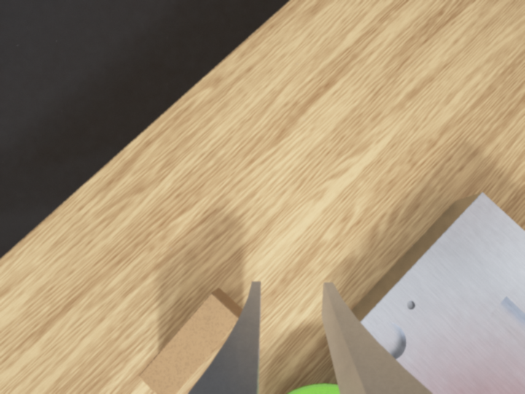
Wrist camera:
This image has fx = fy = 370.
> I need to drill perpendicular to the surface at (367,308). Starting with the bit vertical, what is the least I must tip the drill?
roughly 90 deg
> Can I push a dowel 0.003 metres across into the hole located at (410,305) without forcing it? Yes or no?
yes
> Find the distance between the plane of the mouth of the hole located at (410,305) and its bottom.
roughly 0.004 metres
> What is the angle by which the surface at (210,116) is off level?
roughly 0 deg
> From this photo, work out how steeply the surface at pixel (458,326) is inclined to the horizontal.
roughly 0 deg
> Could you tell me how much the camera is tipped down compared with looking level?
roughly 80 deg
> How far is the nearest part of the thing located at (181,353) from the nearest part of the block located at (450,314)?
roughly 0.069 metres
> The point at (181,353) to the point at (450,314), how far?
roughly 0.189 metres
